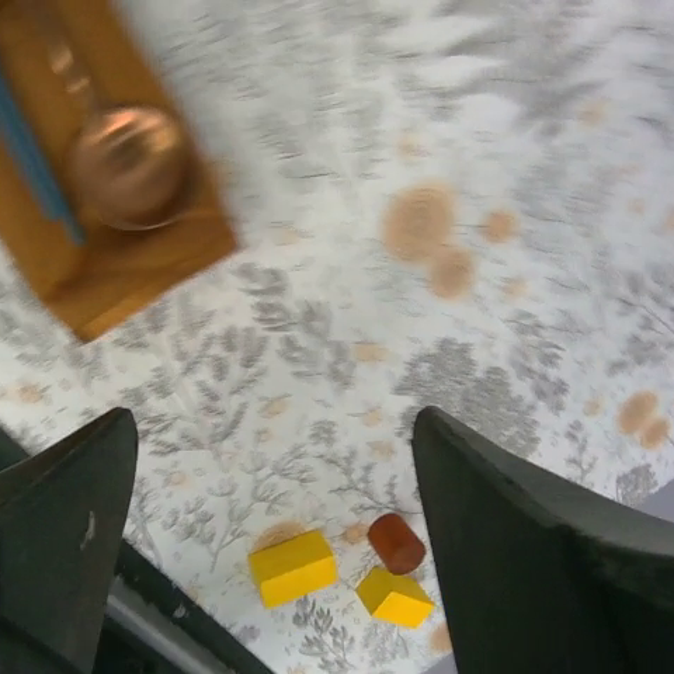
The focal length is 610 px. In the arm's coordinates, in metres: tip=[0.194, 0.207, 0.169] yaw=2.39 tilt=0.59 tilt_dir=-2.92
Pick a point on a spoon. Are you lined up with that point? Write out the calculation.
Spoon: pixel (128, 164)
Going straight down, the gripper lands at: (171, 279)
Gap right in the picture ≈ -0.012 m
Gap up in the picture ≈ 0.048 m
Picture right, in the arm's axes = (cos(yaw), sin(yaw)) = (cos(2.39), sin(2.39)) = (-0.731, 0.683)
Picture up, in the arm's axes = (-sin(yaw), cos(yaw)) = (-0.683, -0.731)
Move = gap right × picture right + gap up × picture up = -0.012 × (-0.731, 0.683) + 0.048 × (-0.683, -0.731) = (-0.024, -0.043) m
Goal = tip + move = (0.194, 0.207) + (-0.024, -0.043) = (0.170, 0.164) m
Distance to move = √((-0.024)² + (-0.043)²) = 0.049 m
Lined up (within 0.02 m)? 0.049 ≥ 0.02, so no
